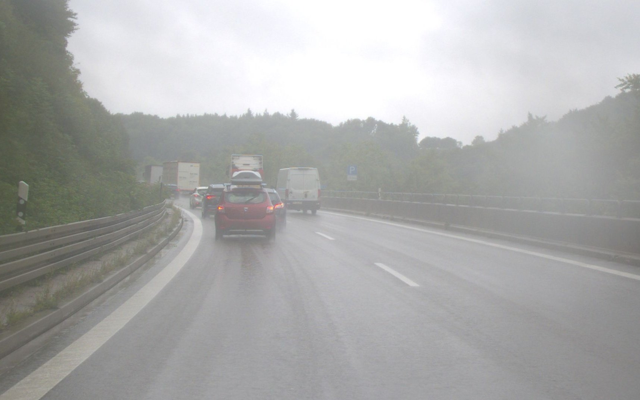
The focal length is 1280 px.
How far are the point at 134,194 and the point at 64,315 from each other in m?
17.6

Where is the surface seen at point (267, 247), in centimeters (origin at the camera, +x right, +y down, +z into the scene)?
(-144, 130, 3517)

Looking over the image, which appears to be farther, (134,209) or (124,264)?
(134,209)

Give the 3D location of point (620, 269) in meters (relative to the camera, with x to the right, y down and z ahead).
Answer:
(5.66, 1.30, 24.10)

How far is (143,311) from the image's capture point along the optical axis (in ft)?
51.8

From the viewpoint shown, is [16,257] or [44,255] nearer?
[16,257]

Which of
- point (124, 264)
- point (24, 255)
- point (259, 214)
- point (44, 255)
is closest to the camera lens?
point (24, 255)

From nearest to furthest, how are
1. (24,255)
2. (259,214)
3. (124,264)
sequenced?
(24,255) < (124,264) < (259,214)

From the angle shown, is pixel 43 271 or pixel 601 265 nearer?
pixel 43 271

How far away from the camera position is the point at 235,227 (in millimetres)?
35119

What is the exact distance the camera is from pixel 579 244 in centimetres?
3082

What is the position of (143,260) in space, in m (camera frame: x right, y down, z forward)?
(-3.37, 1.14, 24.44)

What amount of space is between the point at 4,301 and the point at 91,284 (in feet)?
8.59

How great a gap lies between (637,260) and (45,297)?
14421 mm

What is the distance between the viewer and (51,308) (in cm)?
1434

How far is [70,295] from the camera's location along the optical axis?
15762 mm

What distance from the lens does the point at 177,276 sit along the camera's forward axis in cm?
2162

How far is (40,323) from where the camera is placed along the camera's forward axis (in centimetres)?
1335

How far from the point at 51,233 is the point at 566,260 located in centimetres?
1348

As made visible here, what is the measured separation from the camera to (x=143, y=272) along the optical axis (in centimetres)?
2246

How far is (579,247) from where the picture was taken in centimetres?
3016

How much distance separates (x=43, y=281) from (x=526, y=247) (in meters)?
17.3

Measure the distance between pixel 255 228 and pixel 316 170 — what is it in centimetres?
3441
